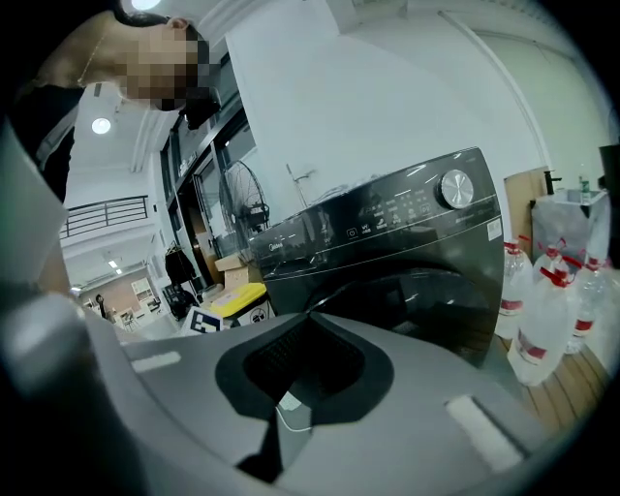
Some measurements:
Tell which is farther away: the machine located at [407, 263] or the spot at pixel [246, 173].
The spot at pixel [246, 173].
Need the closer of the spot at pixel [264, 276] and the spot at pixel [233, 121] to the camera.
The spot at pixel [264, 276].
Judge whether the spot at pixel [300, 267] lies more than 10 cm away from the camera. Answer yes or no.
Yes.
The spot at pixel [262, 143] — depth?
Around 113 cm.
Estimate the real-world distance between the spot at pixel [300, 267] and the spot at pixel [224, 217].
Around 204 cm.
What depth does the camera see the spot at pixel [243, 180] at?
Around 172 cm.
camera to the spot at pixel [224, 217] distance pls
Around 192 cm.
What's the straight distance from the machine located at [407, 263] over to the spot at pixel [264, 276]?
Around 36 cm.
